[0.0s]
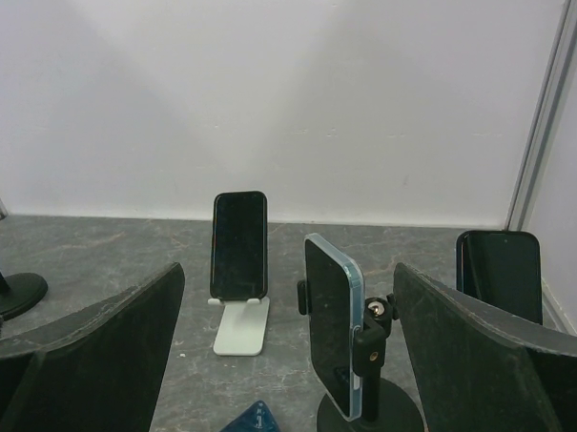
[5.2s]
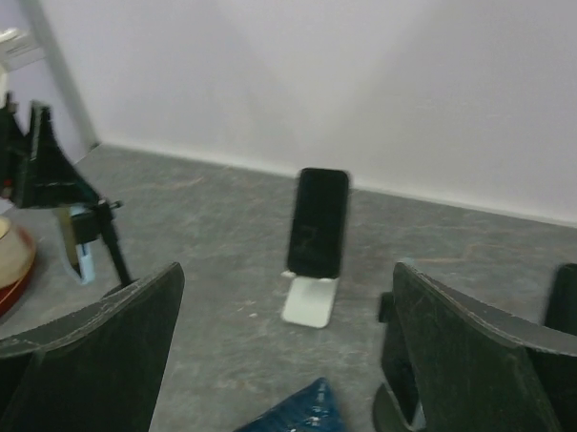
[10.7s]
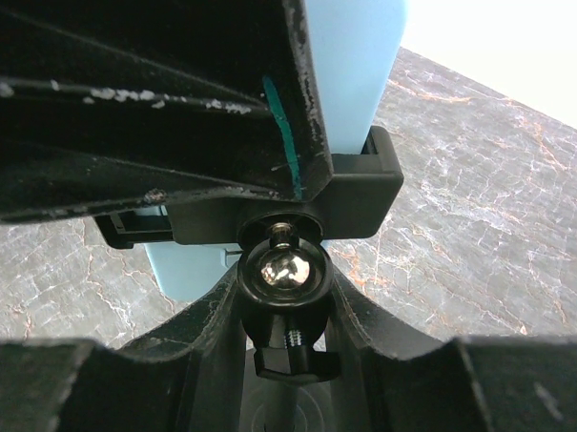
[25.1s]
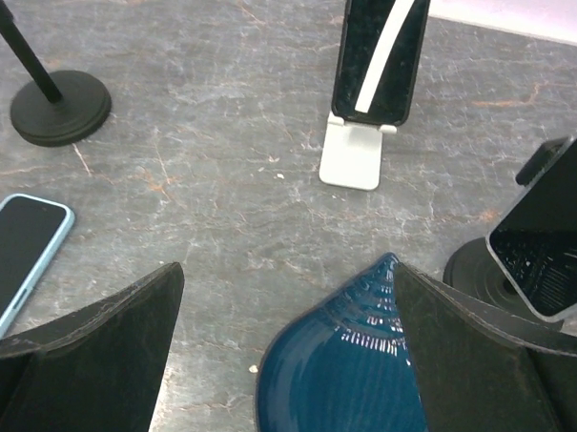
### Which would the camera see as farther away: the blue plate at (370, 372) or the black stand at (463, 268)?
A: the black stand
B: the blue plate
A

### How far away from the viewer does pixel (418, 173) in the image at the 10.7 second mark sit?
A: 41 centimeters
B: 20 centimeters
A

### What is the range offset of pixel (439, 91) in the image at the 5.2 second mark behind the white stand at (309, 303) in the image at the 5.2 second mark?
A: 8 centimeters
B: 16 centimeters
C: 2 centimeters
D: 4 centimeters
A

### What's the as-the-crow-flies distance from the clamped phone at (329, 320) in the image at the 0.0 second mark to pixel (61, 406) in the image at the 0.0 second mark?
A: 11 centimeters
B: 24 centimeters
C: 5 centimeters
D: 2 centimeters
B

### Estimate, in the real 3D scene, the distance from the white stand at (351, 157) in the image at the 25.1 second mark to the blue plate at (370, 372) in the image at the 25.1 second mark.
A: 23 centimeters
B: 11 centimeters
A

